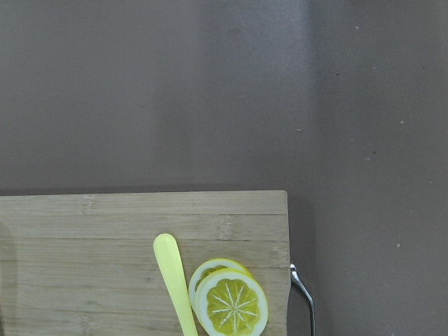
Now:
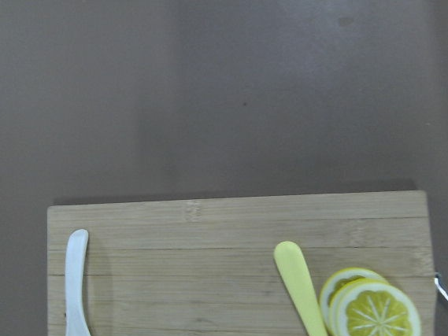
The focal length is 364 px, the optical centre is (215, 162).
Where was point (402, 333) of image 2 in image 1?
[253, 317]
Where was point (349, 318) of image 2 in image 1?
[209, 303]
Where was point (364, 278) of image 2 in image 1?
[226, 267]
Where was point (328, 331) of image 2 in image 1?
[194, 315]
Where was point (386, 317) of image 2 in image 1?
[239, 303]
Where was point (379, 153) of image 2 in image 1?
[255, 155]
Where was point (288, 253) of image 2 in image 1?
[165, 244]
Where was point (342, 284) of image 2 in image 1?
[209, 273]
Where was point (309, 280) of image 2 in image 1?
[181, 269]
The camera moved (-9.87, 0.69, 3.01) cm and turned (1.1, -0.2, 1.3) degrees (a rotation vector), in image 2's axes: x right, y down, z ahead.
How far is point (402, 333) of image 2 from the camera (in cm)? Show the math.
In image 1: (253, 317)
Lens distortion: small
Without the rotation = (253, 317) rotated by (-1.1, 0.2, -1.3) degrees = (258, 324)
Shift in x = 258 - 402 = -144 px
Pixels from centre = 258 - 215 = 43 px
Depth = (focal length * move right - pixels from centre * move ahead) / shift = (364 * (-9.87) - 43 * 3.01) / (-144) = (-3592.68 - 129.43) / (-144) = -3722.11 / (-144) = 25.8 cm
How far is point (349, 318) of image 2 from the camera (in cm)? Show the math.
In image 1: (209, 303)
Lens distortion: small
Without the rotation = (209, 303) rotated by (-1.1, 0.2, -1.3) degrees = (214, 311)
Shift in x = 214 - 349 = -135 px
Pixels from centre = 214 - 215 = -1 px
Depth = (focal length * move right - pixels from centre * move ahead) / shift = (364 * (-9.87) - (-1) * 3.01) / (-135) = (-3592.68 - (-3.01)) / (-135) = -3589.67 / (-135) = 26.6 cm
